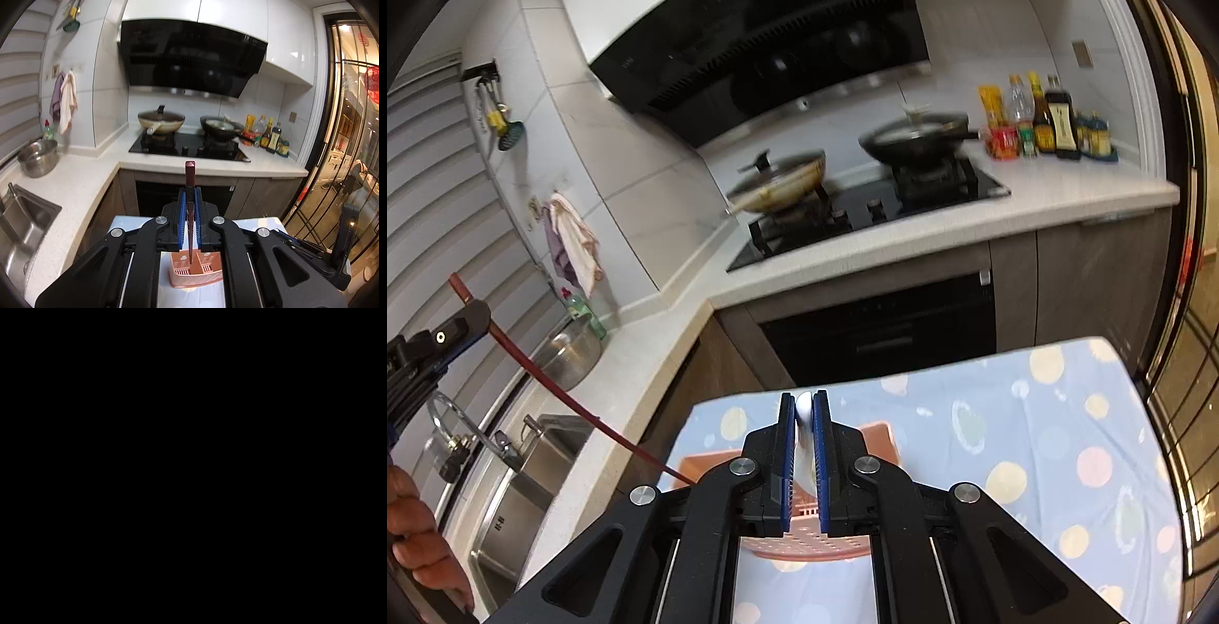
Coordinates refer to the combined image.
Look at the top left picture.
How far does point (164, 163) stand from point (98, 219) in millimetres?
429

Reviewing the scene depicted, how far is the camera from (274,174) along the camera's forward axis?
0.818m

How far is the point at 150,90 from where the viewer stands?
104.8cm

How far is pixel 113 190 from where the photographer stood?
2.155 ft

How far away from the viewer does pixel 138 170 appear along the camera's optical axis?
2.405ft

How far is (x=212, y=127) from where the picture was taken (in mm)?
913

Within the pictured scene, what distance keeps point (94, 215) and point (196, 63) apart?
101.8cm

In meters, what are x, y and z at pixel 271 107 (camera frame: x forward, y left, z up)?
(1.226, -0.801, 0.450)

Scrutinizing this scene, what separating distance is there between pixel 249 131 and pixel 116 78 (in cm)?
113.9

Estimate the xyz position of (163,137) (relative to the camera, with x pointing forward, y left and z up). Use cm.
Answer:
(96.8, 18.1, 11.2)

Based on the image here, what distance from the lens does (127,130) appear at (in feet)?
3.611

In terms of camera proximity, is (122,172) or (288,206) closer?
(122,172)

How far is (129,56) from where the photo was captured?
0.712 meters

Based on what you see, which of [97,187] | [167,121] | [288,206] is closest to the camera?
[97,187]

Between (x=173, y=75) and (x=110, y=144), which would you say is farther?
(x=173, y=75)

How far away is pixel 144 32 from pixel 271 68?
0.901 metres

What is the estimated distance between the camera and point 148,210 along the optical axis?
0.878 meters
